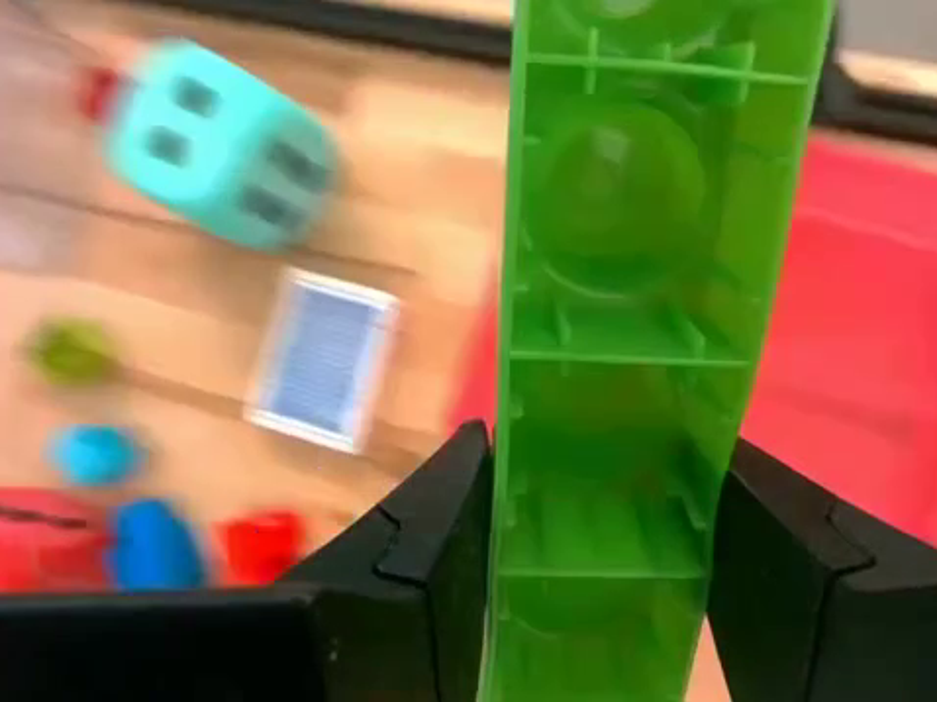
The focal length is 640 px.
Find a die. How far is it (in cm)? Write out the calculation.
Location: (216, 146)
Endpoints: (184, 215), (261, 83)
Apparent size = sqrt((261 - 184)**2 + (215 - 83)**2) = 153 px
Real size ~ 7.6 cm
Depth = focal length * real size / apparent size = 640 * 7.6 / 153 = 31.8 cm
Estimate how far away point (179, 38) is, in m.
0.409
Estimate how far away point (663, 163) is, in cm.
8.1
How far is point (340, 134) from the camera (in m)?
0.387
